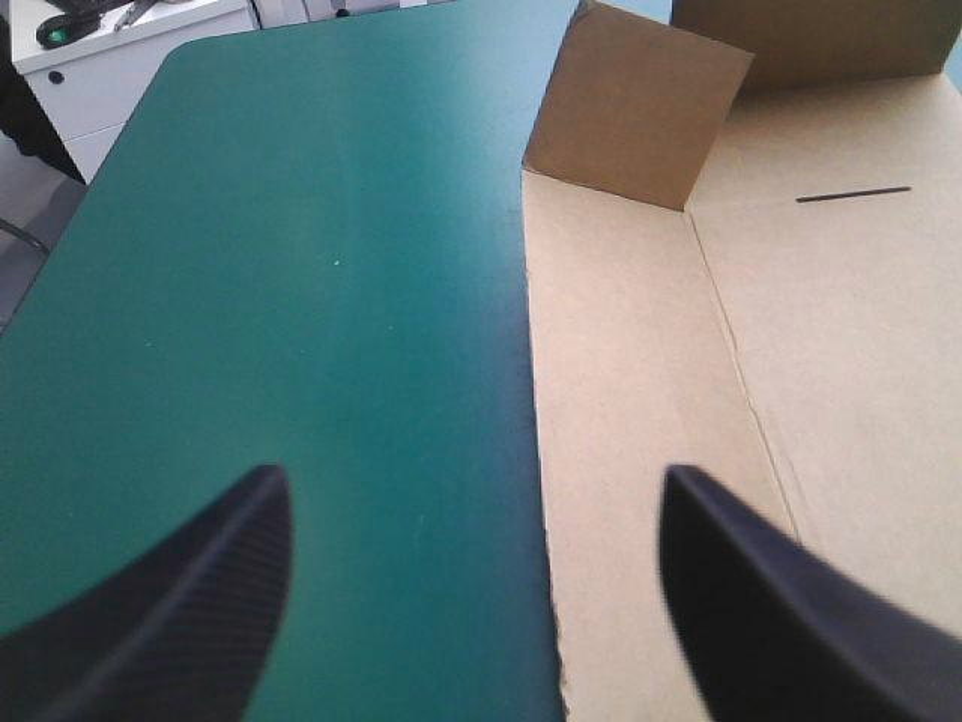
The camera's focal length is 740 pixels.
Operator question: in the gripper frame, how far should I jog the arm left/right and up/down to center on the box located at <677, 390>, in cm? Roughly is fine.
right 9 / down 7
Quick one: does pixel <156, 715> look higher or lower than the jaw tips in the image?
Lower
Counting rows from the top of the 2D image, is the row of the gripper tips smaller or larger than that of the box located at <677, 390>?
Larger
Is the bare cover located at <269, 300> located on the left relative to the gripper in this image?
Yes
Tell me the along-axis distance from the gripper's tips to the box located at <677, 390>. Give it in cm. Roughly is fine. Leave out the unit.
18
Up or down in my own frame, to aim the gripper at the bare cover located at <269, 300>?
down
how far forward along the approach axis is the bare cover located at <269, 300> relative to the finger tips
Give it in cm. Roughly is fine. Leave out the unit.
29
